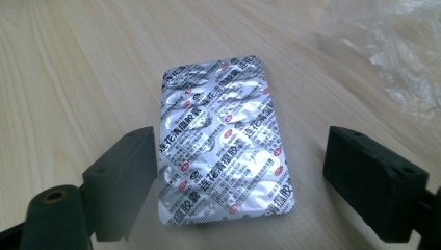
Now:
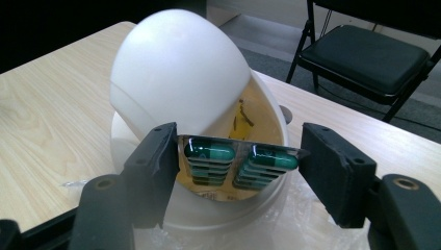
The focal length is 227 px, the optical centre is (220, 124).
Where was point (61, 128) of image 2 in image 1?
out of view
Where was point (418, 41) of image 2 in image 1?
out of view
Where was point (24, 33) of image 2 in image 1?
out of view
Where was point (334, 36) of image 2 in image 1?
out of view
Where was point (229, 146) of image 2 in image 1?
moved
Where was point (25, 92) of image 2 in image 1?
out of view
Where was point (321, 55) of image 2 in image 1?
out of view
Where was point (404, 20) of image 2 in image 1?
out of view
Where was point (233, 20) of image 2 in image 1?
out of view
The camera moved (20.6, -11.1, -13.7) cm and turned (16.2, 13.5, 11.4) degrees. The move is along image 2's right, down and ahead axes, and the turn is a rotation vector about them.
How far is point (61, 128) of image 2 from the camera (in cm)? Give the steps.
Match in image 1: out of view, so can't triangulate
Depth ≈ 38.1 cm
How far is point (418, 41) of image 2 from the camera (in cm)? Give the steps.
Match in image 1: out of view, so can't triangulate
Depth ≈ 118.9 cm
